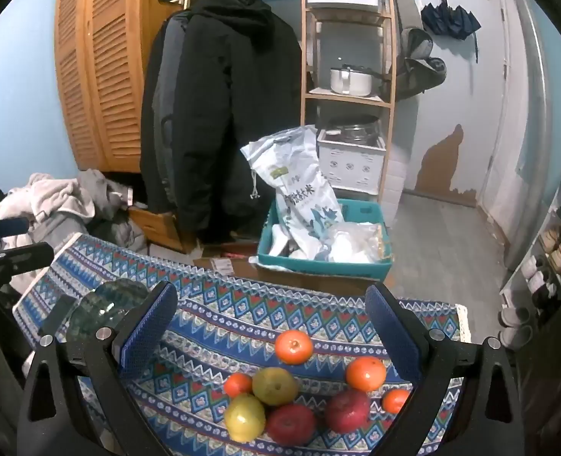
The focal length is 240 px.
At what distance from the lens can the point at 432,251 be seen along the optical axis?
41.47 inches

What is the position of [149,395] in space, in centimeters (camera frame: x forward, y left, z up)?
(26.6, 20.9, -27.6)

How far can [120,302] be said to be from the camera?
1.379ft

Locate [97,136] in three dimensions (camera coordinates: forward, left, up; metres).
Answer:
(0.768, 0.829, 0.411)

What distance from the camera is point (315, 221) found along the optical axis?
61.6cm

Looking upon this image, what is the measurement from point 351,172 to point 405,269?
1.893 ft

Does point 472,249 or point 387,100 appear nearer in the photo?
point 387,100

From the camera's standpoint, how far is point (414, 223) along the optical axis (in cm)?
123.9

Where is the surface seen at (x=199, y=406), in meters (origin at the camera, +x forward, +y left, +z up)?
(0.281, 0.126, -0.289)

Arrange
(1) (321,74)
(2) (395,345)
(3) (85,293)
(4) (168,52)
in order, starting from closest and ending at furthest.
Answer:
(2) (395,345), (3) (85,293), (4) (168,52), (1) (321,74)

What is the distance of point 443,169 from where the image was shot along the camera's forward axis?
1.308 m

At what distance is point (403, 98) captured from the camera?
2.158 ft

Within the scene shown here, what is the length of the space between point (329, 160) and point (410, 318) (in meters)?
0.697

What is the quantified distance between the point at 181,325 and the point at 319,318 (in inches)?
10.17

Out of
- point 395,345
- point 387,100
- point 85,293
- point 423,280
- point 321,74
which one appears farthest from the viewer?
point 423,280

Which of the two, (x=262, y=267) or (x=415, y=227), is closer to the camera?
(x=262, y=267)

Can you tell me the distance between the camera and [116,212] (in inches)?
35.07

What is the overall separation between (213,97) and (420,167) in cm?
140.8

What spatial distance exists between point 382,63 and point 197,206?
2.941ft

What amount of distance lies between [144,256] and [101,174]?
2.076ft

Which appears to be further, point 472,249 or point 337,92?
point 472,249

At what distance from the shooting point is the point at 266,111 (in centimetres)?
60.7

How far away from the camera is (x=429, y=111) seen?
111.9cm
